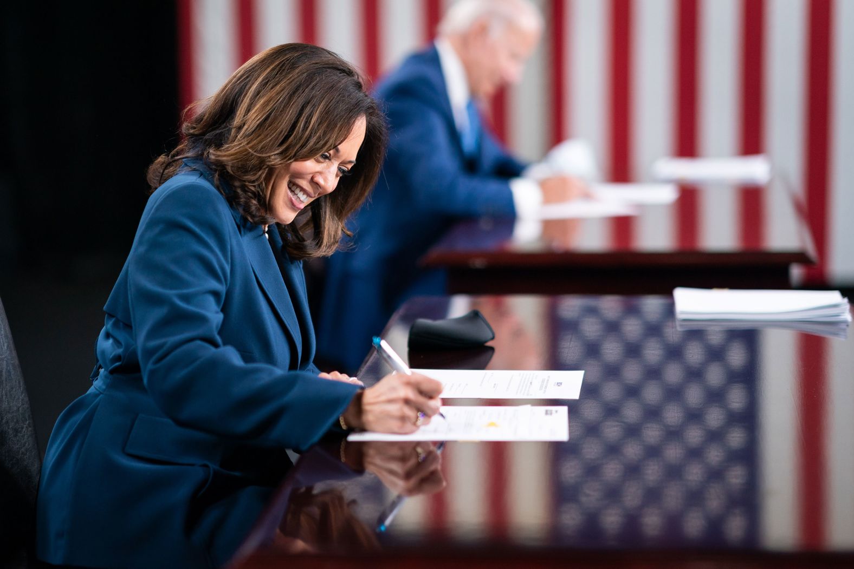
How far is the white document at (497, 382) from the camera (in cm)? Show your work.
Edge pixels: (412, 371), (583, 373)
True size ≈ 24.9 cm
Size in pixels = √((583 − 412)² + (373 − 371)²) = 171 px
Focal length ≈ 2030 px
Depth = focal length × true size / size in pixels = 2030 × 24.9 / 171 = 295.6 cm
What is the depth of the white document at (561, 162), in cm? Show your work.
Edge pixels: (523, 174), (599, 176)
True size ≈ 30.9 cm
Size in pixels = √((599 − 523)² + (176 − 174)²) = 76 px
Depth = focal length × true size / size in pixels = 2030 × 30.9 / 76 = 825.4 cm
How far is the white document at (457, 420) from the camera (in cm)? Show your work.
Edge pixels: (347, 435), (569, 435)
True size ≈ 27.7 cm
Size in pixels = 569 − 347 = 222 px
Depth = focal length × true size / size in pixels = 2030 × 27.7 / 222 = 253.3 cm
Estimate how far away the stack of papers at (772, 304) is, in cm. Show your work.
Edge pixels: (673, 303), (847, 305)
True size ≈ 32.5 cm
Size in pixels = √((847 − 673)² + (305 − 303)²) = 174 px
Depth = focal length × true size / size in pixels = 2030 × 32.5 / 174 = 379.2 cm
